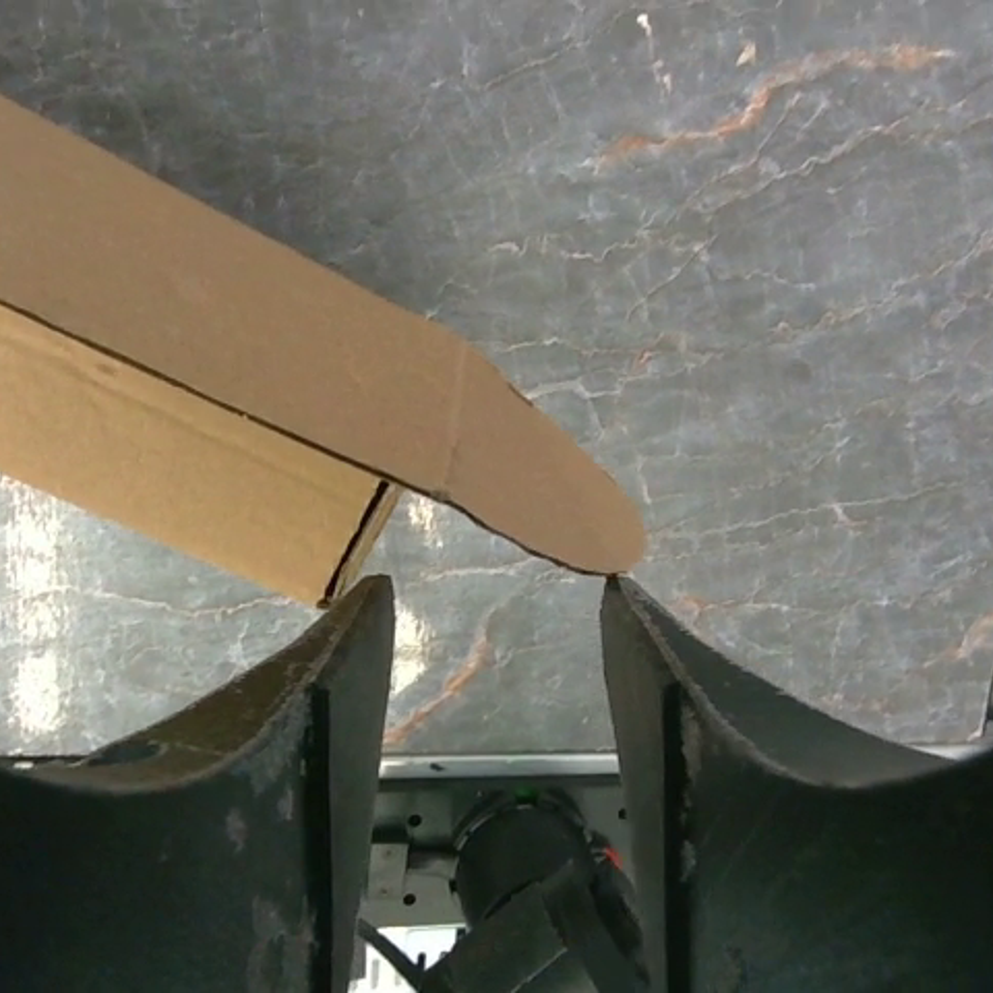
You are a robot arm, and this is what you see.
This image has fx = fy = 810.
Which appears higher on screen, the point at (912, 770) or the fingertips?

In the photo, the fingertips appear higher than the point at (912, 770).

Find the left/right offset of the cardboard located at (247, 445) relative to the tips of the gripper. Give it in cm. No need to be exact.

Around 5 cm to the left.

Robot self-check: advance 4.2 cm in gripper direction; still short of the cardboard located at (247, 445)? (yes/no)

No

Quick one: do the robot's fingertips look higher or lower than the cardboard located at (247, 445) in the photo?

In the photo, the robot's fingertips appear lower than the cardboard located at (247, 445).

